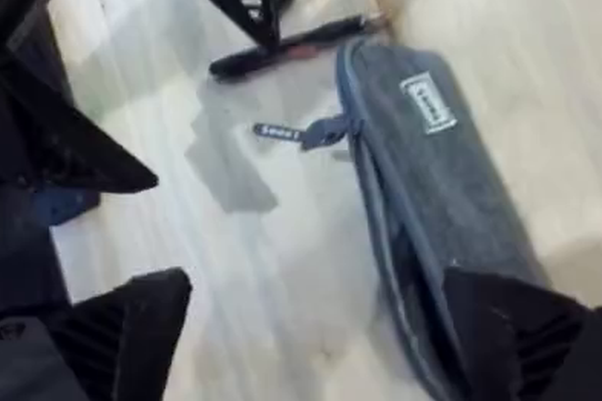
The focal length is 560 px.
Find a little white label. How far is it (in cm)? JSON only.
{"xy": [417, 86], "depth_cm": 33.5}
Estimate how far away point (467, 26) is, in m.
0.366
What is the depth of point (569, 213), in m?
0.344
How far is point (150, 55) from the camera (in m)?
0.473
